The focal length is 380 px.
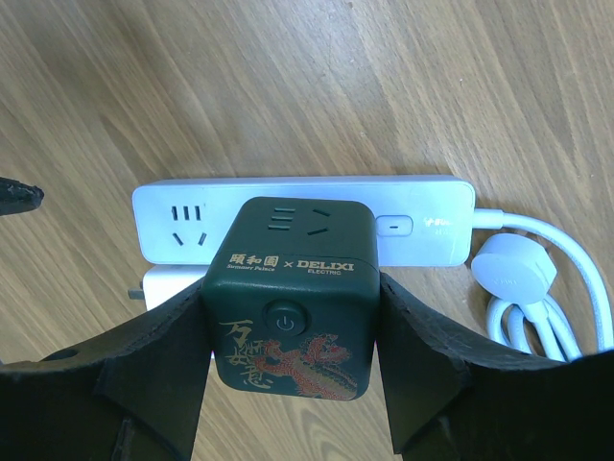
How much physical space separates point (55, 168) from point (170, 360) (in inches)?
7.55

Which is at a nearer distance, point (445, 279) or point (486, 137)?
point (486, 137)

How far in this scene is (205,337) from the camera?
0.129 metres

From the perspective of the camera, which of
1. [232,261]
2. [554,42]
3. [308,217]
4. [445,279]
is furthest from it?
[445,279]

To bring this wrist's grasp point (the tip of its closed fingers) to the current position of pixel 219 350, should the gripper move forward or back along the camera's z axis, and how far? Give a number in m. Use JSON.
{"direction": "back", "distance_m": 0.020}

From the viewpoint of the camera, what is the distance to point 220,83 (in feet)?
0.668

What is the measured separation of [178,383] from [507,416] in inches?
3.24

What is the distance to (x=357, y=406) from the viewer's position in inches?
9.98

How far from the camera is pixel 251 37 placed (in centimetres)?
19.6

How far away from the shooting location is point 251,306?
4.65 inches

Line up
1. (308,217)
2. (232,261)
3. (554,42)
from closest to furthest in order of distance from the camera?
(232,261) → (308,217) → (554,42)

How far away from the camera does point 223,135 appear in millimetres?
212

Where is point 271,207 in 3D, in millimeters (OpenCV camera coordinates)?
(-15, -10, 150)

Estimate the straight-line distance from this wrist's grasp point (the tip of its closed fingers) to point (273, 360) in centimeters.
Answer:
3.2

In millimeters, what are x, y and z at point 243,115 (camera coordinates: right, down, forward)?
(-36, -64, 207)

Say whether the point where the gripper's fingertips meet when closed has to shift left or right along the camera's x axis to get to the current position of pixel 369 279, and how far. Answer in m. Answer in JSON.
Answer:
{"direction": "right", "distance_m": 0.024}

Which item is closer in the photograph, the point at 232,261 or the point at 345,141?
the point at 232,261

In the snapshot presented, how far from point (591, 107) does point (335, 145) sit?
0.129 m

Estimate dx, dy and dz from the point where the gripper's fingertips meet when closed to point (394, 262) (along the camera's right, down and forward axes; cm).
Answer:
(4.9, -0.4, 4.4)

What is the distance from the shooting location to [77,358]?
2.86 inches

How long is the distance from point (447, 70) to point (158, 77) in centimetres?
15.3

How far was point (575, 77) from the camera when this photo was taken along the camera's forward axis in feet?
0.606

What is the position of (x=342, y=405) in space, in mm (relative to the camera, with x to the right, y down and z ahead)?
(22, 116, 255)

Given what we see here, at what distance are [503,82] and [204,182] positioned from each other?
16.1 centimetres

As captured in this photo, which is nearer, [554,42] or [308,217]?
[308,217]

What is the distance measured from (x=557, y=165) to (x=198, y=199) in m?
0.188

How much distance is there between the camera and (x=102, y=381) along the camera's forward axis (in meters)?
0.066
